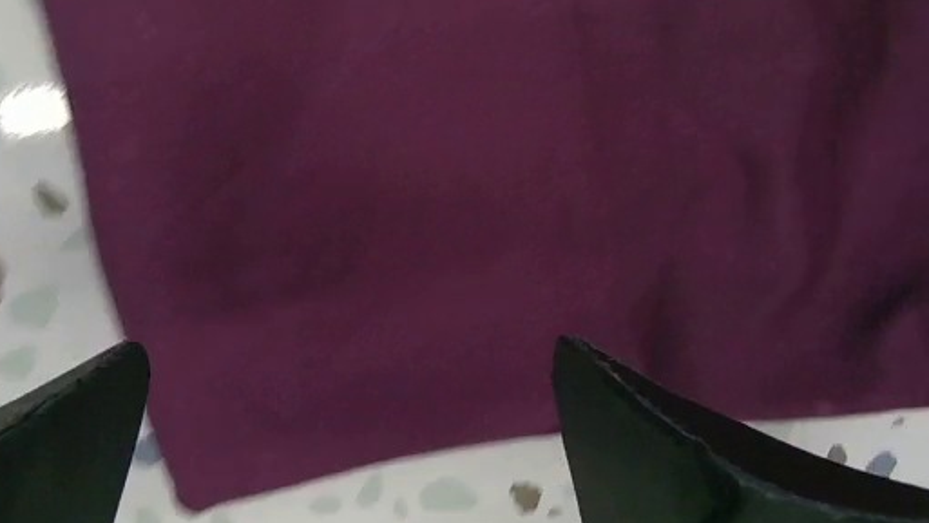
From the wrist camera view, how far is the cloth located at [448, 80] from the fingertips? (Unit: m) Leave out the unit.
Answer: 0.098
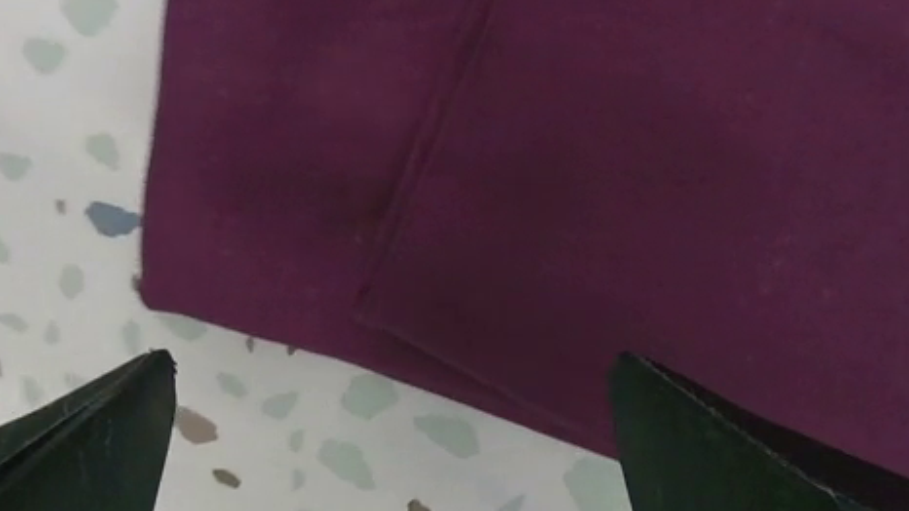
From the wrist camera view, how far is the cloth located at [701, 135] from the fingertips? (Unit: m) Leave out the unit.
Answer: 0.091
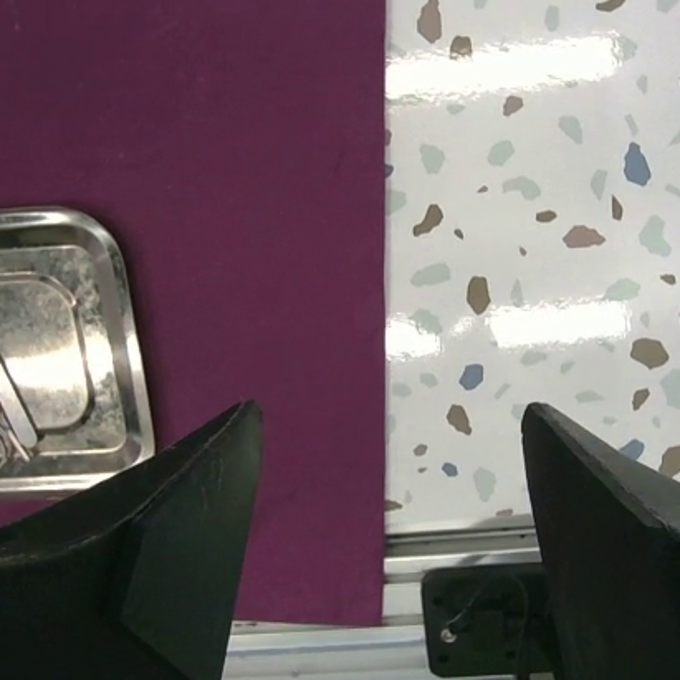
From the wrist camera view, how far is the tray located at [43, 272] from the fingertips? (Unit: m) Leave out the unit.
Answer: 0.283
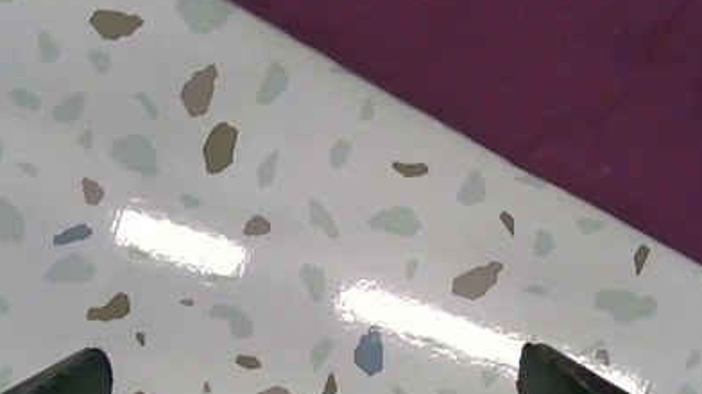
From the wrist camera view, how far is the cloth located at [654, 2] from the fingertips? (Unit: m) Leave out the unit.
Answer: 0.199
